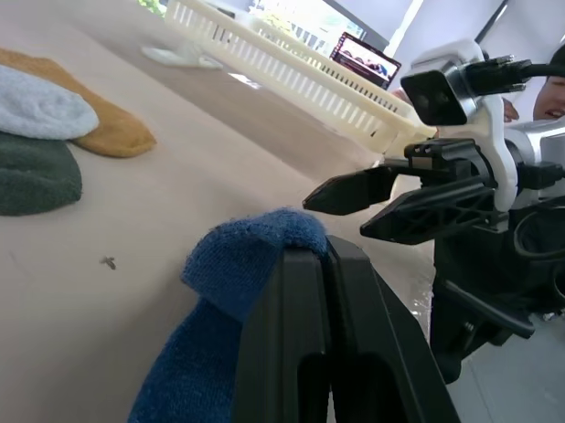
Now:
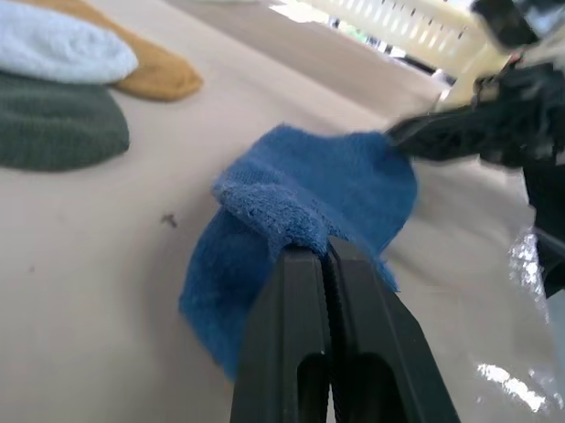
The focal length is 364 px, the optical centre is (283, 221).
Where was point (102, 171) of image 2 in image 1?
[54, 217]
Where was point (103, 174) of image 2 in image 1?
[54, 219]
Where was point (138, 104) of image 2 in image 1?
[94, 159]
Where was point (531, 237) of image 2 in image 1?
[430, 292]
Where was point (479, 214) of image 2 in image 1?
[387, 271]
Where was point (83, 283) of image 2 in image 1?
[25, 312]
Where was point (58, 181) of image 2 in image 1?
[13, 224]
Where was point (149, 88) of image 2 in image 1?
[106, 145]
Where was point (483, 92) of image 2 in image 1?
moved
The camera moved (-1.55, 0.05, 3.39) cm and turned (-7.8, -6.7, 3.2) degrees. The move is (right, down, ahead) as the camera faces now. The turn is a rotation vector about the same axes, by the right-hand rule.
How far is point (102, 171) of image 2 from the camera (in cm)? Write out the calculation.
Same point in image 1: (54, 217)
Lens distortion: small
Corrected for the turn = (54, 217) rotated by (7.8, 6.7, -3.2) degrees = (107, 180)
Parallax in y = 180 − 171 = 9 px, too small to triangulate
Depth by eye ≈ 15.1 cm
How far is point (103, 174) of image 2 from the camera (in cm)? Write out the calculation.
Same point in image 1: (54, 219)
Lens distortion: small
Corrected for the turn = (54, 219) rotated by (7.8, 6.7, -3.2) degrees = (107, 182)
Parallax in y = 182 − 174 = 8 px, too small to triangulate
Depth by eye ≈ 15.1 cm
